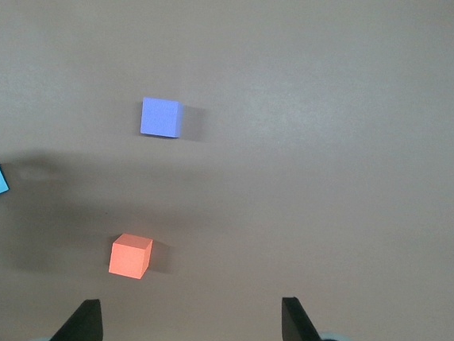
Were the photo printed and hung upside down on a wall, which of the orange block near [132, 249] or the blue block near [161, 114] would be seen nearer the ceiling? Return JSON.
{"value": "the orange block"}

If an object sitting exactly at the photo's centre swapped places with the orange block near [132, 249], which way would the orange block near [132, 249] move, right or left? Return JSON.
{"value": "right"}

